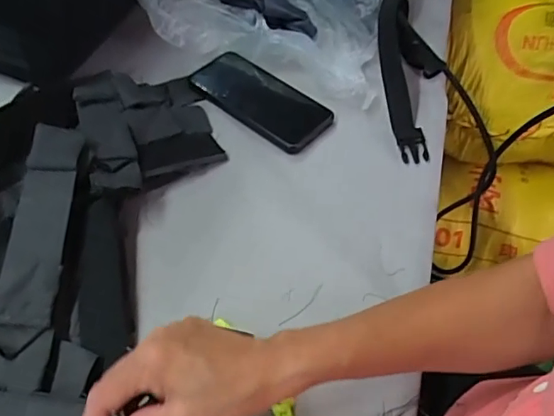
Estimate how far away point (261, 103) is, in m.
0.588
